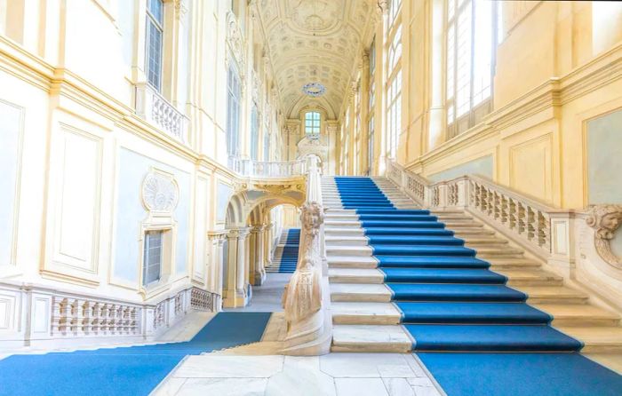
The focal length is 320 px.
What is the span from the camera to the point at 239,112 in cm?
1409

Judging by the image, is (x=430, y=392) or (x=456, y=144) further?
(x=456, y=144)

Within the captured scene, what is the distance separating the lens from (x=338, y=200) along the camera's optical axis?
9.15 m

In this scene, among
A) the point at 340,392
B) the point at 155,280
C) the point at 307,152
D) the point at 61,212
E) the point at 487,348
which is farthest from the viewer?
the point at 307,152

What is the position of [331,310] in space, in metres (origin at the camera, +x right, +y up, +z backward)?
(0.23, -1.23, -3.50)

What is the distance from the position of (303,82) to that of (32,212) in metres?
27.5

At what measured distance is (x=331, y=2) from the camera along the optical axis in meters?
18.1

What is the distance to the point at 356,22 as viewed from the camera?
19656 mm

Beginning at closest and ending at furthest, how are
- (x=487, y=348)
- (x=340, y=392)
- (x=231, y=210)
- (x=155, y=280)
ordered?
(x=340, y=392) → (x=487, y=348) → (x=155, y=280) → (x=231, y=210)

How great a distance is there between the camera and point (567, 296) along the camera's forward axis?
12.5ft

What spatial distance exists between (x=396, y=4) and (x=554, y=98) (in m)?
12.4

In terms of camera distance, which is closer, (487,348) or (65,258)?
(487,348)

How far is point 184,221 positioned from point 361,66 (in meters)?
17.4

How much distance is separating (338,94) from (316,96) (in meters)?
2.72

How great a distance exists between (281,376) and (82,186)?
3734 mm

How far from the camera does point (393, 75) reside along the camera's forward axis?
1472cm

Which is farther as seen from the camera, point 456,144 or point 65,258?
point 456,144

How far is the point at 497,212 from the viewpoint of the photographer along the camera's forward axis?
5.73 m

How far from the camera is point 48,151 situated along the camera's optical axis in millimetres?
3771

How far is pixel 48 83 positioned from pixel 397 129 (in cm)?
1249

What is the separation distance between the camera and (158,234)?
681 centimetres

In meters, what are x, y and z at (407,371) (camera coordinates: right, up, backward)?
(0.77, -1.39, -2.57)

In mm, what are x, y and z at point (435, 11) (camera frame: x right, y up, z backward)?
(3759, 5605, -9664)
